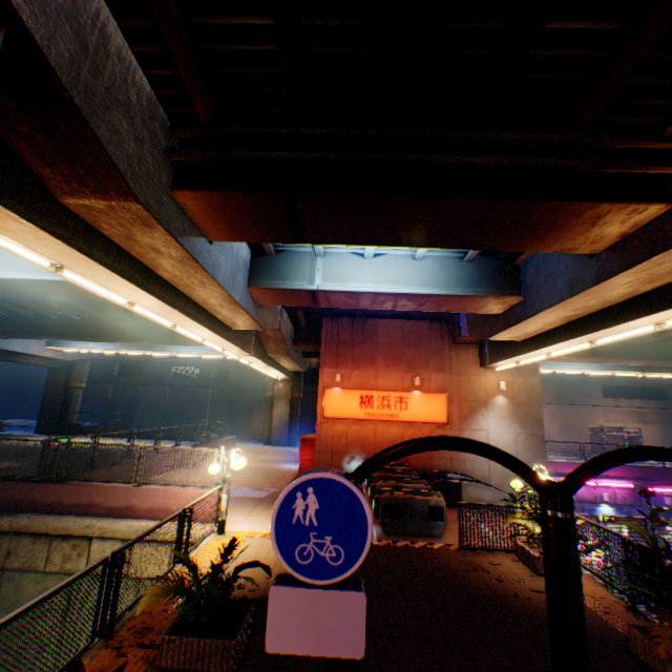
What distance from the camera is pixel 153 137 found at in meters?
6.01

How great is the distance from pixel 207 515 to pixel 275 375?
1889cm

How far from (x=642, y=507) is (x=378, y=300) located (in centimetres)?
2175

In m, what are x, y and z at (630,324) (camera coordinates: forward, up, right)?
(9.23, 0.30, 8.09)

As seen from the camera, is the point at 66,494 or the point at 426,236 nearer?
the point at 426,236

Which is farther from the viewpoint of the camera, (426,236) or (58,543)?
(58,543)

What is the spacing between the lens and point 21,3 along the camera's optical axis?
356cm

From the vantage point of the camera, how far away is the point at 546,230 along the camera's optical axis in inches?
294

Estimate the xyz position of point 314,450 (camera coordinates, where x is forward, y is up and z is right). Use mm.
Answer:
(18203, -6229, -1166)

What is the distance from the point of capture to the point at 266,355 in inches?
840

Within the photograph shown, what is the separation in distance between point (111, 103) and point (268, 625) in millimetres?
6565

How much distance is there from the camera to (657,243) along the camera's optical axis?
6.60 metres

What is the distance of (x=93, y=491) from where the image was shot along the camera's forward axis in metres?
10.3

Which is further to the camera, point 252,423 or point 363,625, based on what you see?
point 252,423

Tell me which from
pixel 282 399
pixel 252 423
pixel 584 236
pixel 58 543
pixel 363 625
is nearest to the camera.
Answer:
pixel 363 625

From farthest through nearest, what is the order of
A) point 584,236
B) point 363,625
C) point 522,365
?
1. point 522,365
2. point 584,236
3. point 363,625

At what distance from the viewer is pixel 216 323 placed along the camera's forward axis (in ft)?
42.7

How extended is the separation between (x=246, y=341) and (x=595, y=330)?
14.1m

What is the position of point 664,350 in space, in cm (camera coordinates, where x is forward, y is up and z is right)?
(2231, -94, 2179)

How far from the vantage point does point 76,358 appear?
3203cm

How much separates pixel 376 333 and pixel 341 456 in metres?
7.02

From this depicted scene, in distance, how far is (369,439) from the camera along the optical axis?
18.1m

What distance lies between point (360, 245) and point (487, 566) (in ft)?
27.8
